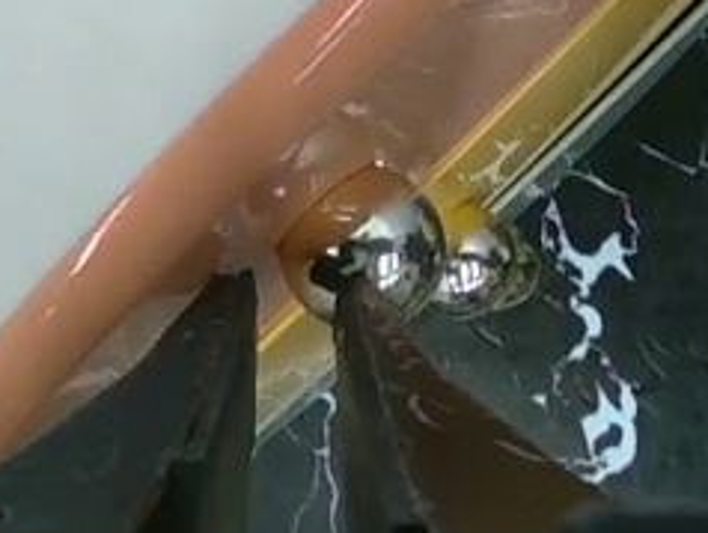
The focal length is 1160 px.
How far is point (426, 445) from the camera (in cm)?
8.9
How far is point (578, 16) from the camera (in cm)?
17.1
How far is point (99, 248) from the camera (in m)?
0.124
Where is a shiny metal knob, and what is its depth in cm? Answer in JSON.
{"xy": [373, 233], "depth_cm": 15.4}
